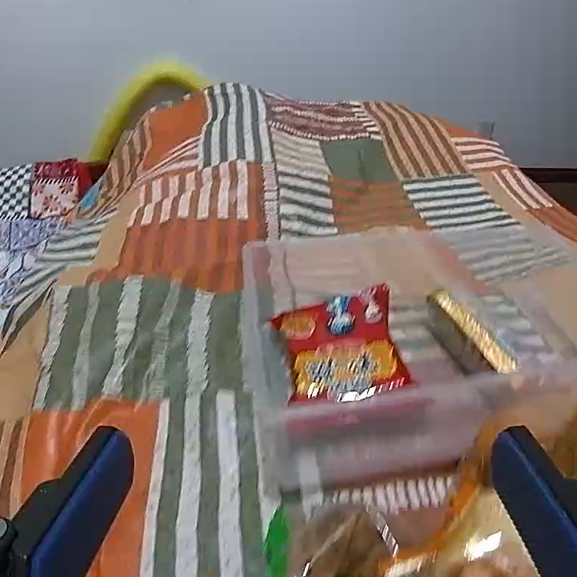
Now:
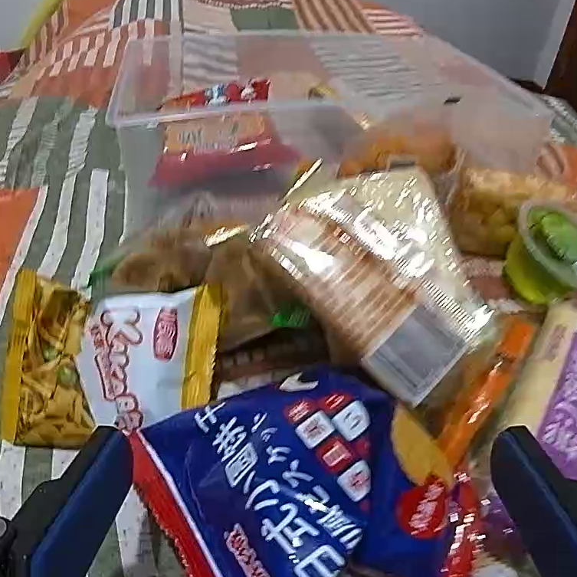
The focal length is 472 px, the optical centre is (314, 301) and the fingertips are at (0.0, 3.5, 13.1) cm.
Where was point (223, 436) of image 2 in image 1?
out of view
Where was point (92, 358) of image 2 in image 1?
out of view
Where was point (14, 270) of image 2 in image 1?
[153, 511]
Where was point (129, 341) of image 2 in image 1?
out of view
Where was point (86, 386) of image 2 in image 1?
out of view
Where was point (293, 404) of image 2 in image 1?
out of view
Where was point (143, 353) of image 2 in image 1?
out of view
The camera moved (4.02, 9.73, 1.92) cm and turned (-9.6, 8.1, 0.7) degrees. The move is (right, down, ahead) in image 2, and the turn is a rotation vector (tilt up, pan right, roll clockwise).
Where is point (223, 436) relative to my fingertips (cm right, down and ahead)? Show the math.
Same point in image 1: out of view, so can't triangulate
Depth ≈ 12.2 cm
Right of the camera ≈ -2.4 cm
Down from the camera ≈ 3.7 cm
Offset = (right, down, depth) − fingertips = (-2.4, 3.7, 12.2) − (0.0, 3.5, 13.1) = (-2.4, 0.2, -0.9) cm
Between the fingers? maybe
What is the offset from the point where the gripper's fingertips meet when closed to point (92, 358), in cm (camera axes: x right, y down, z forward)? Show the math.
Same point in image 1: out of view, so can't triangulate
Depth ≈ 15.3 cm
Right of the camera ≈ -7.8 cm
Down from the camera ≈ 2.0 cm
Offset = (right, down, depth) − fingertips = (-7.8, 2.0, 15.3) − (0.0, 3.5, 13.1) = (-7.8, -1.5, 2.2) cm
Between the fingers? no
